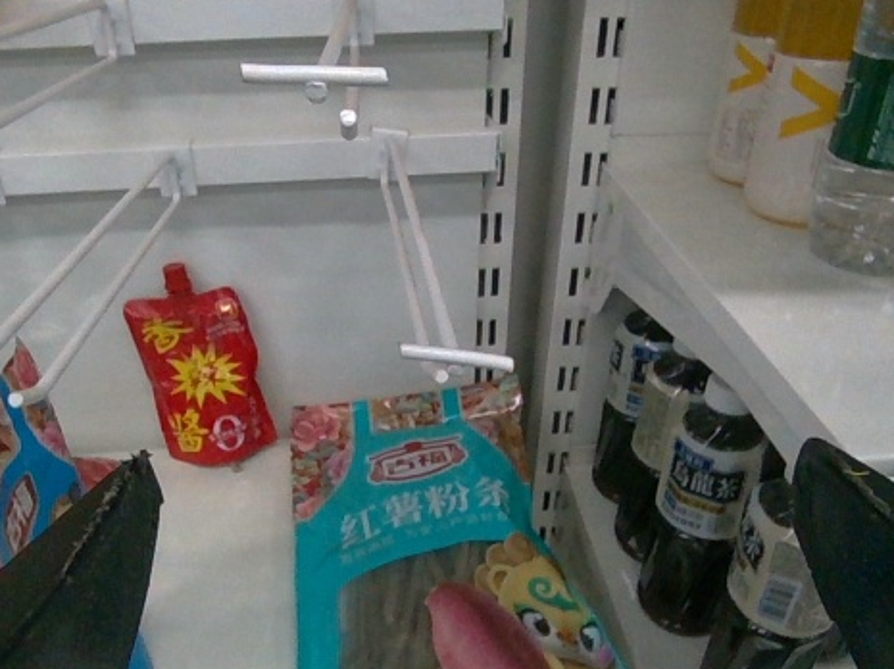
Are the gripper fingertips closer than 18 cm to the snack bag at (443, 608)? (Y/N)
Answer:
N
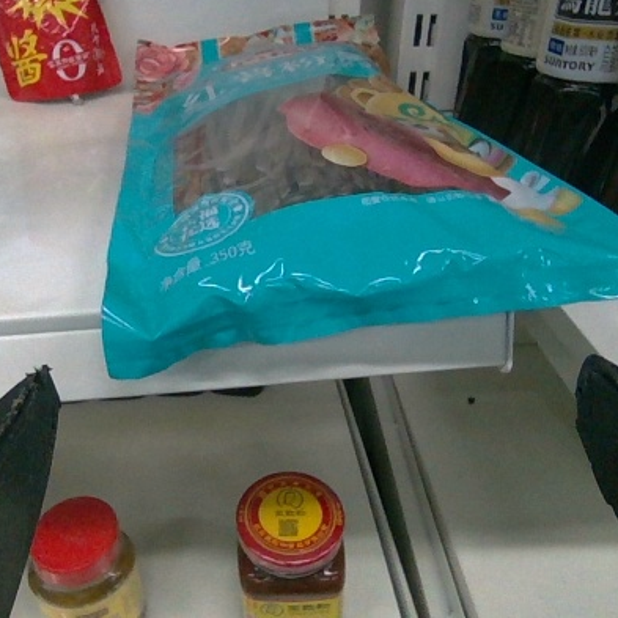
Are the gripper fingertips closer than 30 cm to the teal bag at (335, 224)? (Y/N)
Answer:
Y
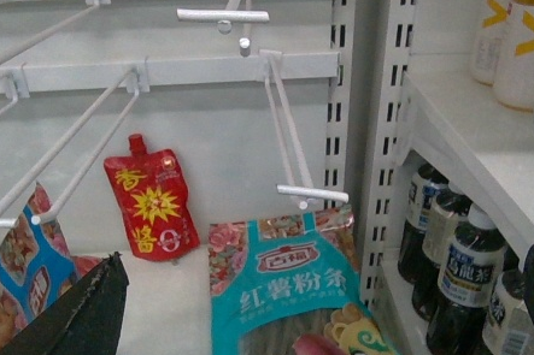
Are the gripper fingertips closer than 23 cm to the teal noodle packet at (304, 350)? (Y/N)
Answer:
N
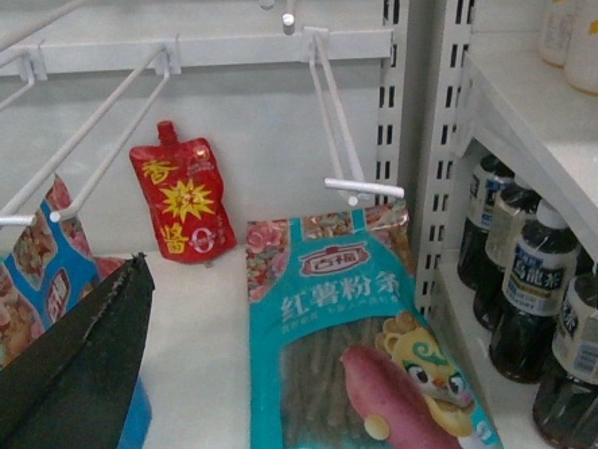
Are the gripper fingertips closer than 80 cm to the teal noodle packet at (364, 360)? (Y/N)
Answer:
Y
